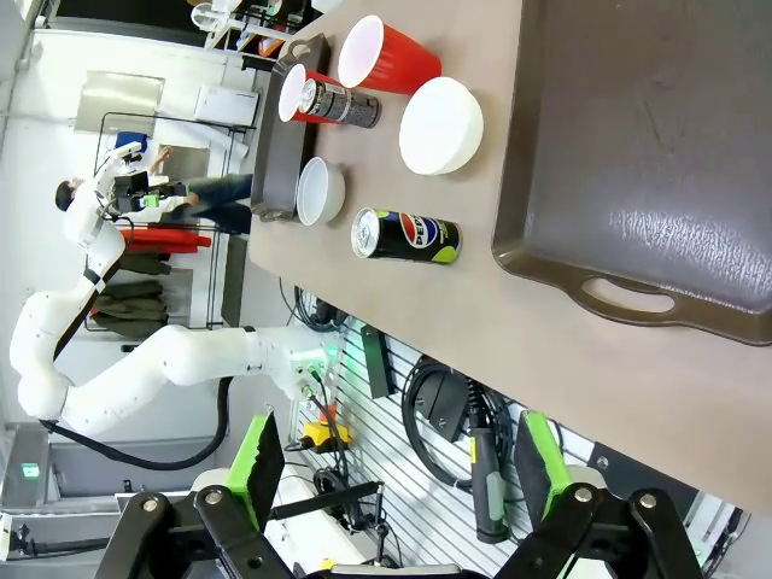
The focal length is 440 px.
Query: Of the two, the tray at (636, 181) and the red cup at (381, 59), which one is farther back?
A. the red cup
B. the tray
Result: A
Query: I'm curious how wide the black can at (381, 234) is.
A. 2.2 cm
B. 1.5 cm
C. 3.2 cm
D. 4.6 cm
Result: D
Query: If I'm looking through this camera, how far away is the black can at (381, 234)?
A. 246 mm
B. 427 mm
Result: B
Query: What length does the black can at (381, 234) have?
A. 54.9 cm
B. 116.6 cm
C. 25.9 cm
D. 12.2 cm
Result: D
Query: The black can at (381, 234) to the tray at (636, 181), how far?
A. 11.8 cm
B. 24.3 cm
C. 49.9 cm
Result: B
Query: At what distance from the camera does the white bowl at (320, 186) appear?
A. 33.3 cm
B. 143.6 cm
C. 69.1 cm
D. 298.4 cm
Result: C
